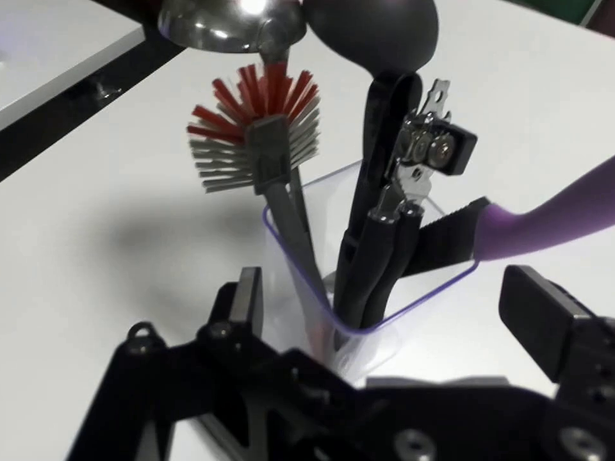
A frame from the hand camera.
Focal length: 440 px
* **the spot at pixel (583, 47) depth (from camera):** 694 mm
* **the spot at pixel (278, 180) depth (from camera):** 253 mm
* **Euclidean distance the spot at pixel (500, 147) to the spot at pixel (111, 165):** 468 mm
